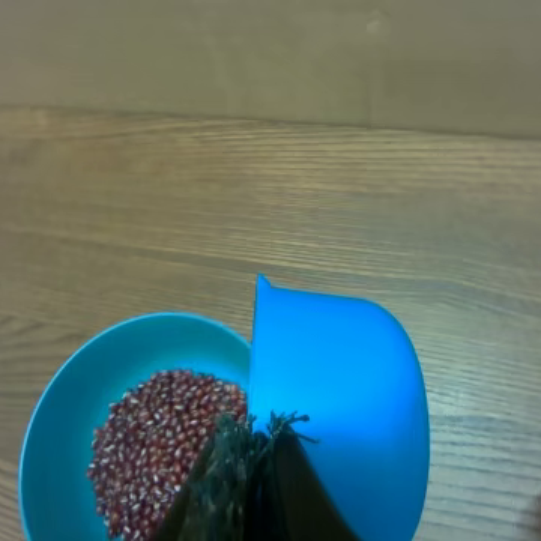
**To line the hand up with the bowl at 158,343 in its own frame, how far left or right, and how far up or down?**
It's 8cm to the left and 12cm down in the gripper's frame.

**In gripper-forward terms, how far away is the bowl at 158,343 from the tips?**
Looks like 21cm.

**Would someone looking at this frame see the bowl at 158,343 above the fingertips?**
Yes.

